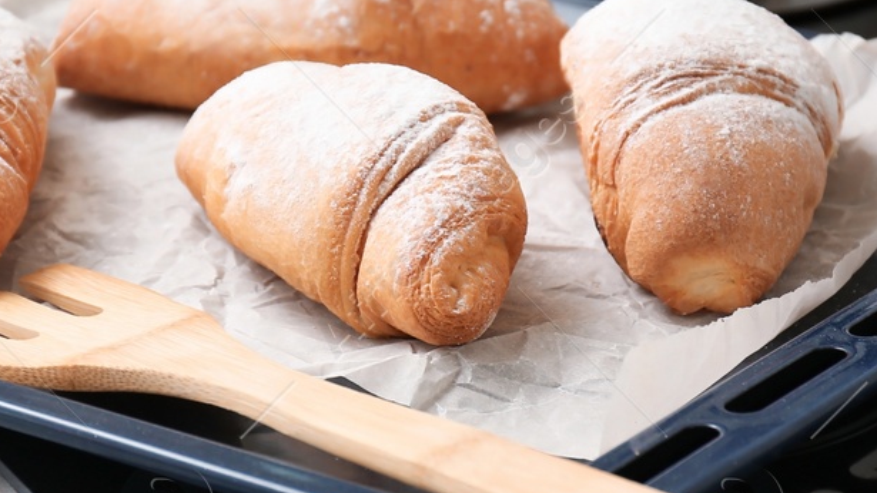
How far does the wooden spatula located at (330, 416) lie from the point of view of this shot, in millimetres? about 939 mm
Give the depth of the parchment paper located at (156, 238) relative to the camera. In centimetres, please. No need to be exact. about 108 cm
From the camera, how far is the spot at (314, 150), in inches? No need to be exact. about 41 in
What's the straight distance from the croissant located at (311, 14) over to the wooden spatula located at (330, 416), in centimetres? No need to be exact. about 25 cm
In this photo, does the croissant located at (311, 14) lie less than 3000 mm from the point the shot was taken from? yes
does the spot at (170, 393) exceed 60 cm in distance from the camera yes
